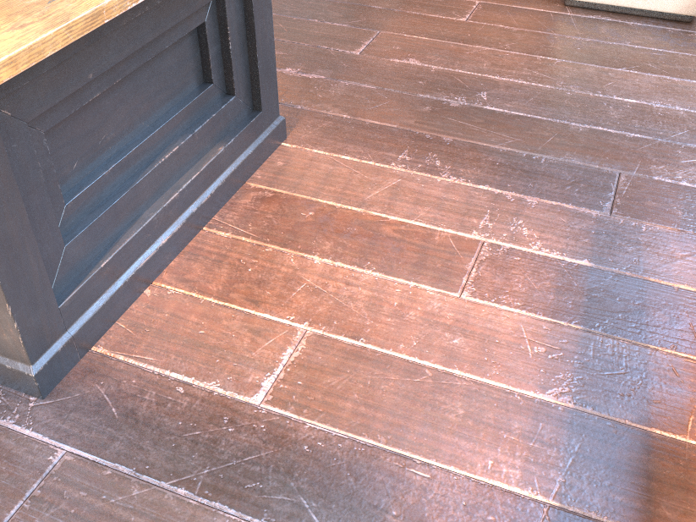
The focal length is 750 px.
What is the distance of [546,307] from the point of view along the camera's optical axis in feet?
7.89

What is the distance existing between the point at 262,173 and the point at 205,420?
1228 millimetres

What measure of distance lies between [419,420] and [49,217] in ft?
3.79

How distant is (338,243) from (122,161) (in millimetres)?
788

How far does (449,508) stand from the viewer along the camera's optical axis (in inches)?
73.3

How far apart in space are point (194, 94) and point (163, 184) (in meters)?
0.38

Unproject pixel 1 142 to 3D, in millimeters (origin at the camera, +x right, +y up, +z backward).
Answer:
(-819, 280, -1768)

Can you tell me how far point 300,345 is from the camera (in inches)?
90.0

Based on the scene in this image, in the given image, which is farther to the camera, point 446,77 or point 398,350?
point 446,77

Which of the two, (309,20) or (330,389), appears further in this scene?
(309,20)

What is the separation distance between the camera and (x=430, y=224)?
9.02ft

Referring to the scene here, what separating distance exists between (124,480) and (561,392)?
1207mm

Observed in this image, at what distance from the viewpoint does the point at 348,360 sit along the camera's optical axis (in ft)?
7.34

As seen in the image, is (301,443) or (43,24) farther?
(301,443)

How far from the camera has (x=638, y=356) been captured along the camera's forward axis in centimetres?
224

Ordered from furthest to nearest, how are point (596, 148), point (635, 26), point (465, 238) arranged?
point (635, 26), point (596, 148), point (465, 238)

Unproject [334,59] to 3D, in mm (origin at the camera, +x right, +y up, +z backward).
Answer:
(-70, 1040, -3832)

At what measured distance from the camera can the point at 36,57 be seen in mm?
1632

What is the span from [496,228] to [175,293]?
1162 millimetres

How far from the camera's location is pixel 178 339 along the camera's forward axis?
2309 millimetres

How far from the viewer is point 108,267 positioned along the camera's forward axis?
7.52 ft

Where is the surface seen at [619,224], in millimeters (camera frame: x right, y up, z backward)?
(1000, 134, -2742)

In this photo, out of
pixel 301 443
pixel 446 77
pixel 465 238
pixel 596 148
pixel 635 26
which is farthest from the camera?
pixel 635 26
